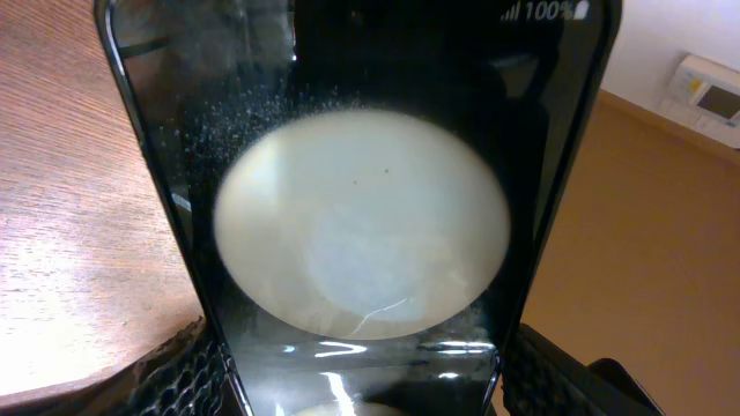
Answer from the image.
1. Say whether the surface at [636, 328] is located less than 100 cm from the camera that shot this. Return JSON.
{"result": true}
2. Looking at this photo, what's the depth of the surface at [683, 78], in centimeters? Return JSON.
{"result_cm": 61.8}
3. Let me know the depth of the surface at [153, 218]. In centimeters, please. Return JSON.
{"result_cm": 26.6}
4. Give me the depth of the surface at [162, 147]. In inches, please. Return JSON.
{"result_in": 2.6}
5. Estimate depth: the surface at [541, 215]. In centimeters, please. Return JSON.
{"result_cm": 7.2}
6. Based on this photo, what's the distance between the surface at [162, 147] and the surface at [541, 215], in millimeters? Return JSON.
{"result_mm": 71}
